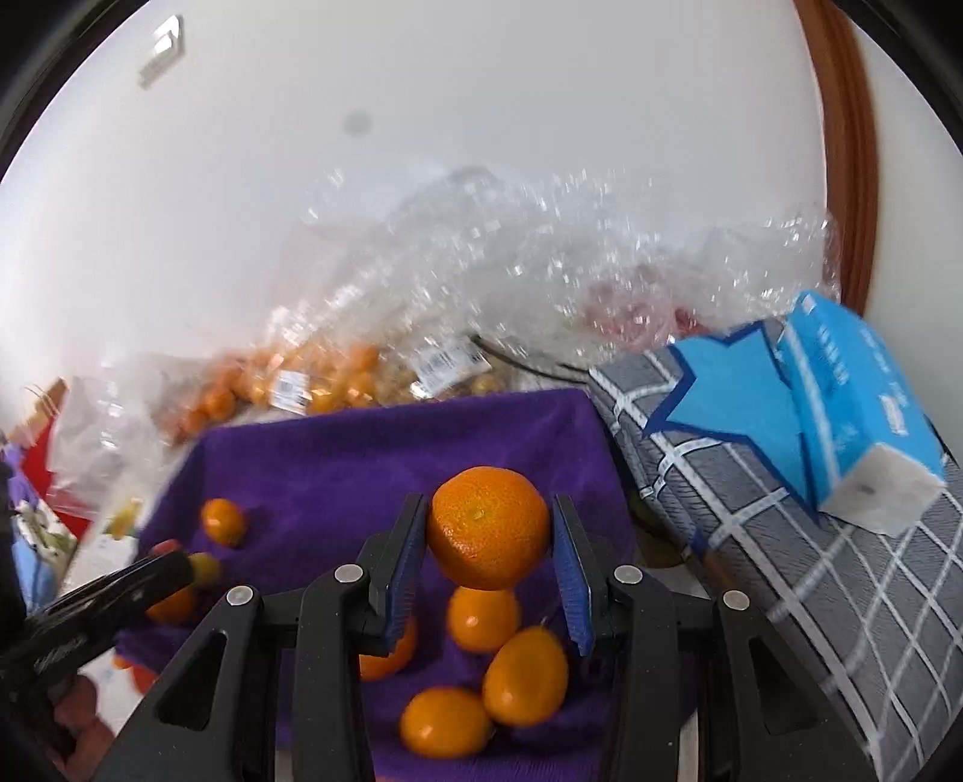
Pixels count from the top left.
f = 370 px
Quick check: width of the orange seen at (489, 517)? (Unit: inches) Just the number.
1.4
How far is the orange seen at (489, 517) from me, looking through this camera? (Unit: inches) Just the number.
4.1
